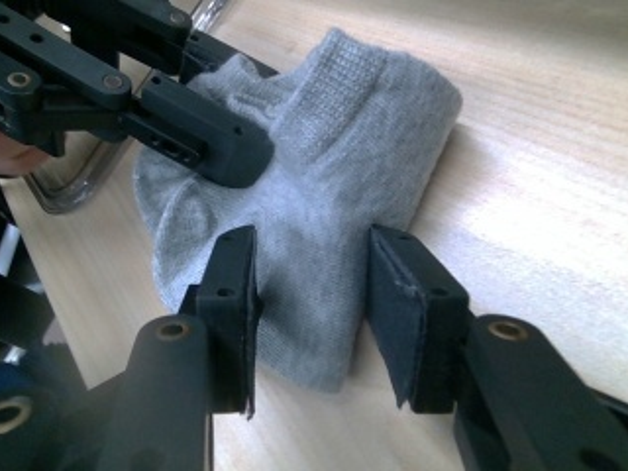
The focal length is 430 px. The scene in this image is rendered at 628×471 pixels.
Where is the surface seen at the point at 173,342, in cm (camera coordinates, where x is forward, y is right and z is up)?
(6.0, -2.0, -1.6)

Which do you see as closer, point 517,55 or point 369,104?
point 369,104

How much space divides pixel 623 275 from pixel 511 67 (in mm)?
59

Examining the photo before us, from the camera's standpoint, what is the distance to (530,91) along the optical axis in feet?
0.367

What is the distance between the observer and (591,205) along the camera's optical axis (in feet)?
0.318

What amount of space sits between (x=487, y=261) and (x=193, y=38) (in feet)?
0.383

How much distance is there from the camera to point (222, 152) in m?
0.106

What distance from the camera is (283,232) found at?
0.099m

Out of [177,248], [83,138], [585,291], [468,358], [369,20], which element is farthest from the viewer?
[83,138]

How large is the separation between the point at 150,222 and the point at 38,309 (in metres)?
0.418

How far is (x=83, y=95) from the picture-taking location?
0.359 feet

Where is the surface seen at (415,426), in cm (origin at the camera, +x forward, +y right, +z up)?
(9.8, 2.2, -4.3)

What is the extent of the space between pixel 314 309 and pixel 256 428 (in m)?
0.047

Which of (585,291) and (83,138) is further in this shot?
(83,138)

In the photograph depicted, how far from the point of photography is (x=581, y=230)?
96 mm

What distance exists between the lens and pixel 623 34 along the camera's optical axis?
0.106 meters

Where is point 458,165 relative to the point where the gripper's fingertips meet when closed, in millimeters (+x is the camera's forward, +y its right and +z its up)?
(2, 39, 24)

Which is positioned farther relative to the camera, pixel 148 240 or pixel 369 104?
pixel 148 240

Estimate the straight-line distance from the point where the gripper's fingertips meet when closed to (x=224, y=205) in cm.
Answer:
2.8

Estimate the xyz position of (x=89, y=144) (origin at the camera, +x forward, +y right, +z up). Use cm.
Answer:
(21.2, -11.7, 4.8)

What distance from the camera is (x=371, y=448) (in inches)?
3.97

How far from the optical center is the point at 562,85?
0.357 ft

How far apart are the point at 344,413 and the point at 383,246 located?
0.047m

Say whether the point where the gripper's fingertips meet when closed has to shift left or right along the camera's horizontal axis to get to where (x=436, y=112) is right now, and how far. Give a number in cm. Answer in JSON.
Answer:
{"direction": "right", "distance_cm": 2.8}

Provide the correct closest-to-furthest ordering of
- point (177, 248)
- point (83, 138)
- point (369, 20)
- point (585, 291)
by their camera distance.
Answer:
point (585, 291)
point (177, 248)
point (369, 20)
point (83, 138)

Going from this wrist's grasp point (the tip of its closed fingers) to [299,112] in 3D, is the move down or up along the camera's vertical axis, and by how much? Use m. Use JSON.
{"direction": "up", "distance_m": 0.034}

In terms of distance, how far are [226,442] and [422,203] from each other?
0.282ft
